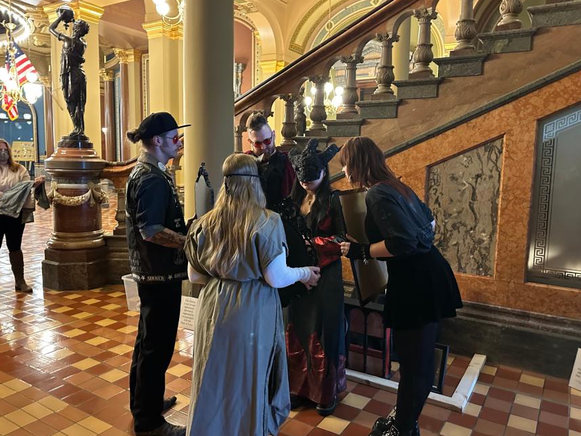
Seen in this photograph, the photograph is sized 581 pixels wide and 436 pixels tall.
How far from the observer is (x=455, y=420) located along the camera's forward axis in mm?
2750

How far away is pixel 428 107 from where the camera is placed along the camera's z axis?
12.1 feet

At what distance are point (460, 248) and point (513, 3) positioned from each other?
186 centimetres

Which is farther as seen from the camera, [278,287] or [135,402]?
[135,402]

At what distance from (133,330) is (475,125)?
131 inches

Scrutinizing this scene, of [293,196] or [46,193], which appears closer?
[293,196]

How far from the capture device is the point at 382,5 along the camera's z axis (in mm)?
3840

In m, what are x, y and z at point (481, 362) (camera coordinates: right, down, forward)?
(1.40, 1.05, 3.41)

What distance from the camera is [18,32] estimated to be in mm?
18127

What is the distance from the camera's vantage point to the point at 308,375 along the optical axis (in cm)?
281

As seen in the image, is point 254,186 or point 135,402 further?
point 135,402

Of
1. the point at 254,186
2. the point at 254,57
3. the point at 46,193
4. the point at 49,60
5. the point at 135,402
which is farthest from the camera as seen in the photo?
the point at 49,60

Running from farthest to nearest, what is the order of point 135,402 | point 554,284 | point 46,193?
point 46,193 > point 554,284 > point 135,402

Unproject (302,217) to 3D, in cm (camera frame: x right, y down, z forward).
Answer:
(7, 0, 267)

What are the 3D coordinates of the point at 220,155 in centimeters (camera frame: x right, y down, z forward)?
(-60, -53, 400)

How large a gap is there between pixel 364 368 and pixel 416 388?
1.07 m

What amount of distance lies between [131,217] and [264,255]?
92cm

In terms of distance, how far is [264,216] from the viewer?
72.7 inches

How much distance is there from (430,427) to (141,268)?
1854 millimetres

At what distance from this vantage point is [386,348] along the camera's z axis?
126 inches

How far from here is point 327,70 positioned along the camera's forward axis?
417 cm

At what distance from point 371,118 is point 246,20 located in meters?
10.9

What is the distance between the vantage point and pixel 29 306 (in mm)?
4692
